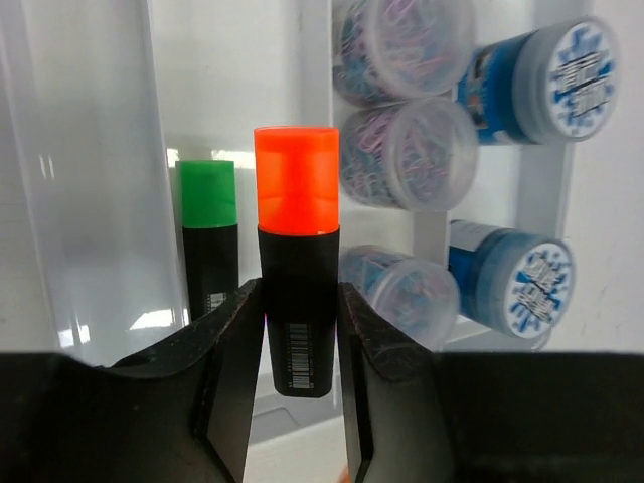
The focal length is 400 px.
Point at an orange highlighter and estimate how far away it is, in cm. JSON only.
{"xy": [296, 158], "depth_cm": 11.2}
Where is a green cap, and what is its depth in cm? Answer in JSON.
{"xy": [208, 206], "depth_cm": 19.1}
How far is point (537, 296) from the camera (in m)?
0.230
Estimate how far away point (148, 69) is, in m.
0.182
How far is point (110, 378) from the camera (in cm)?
4.4
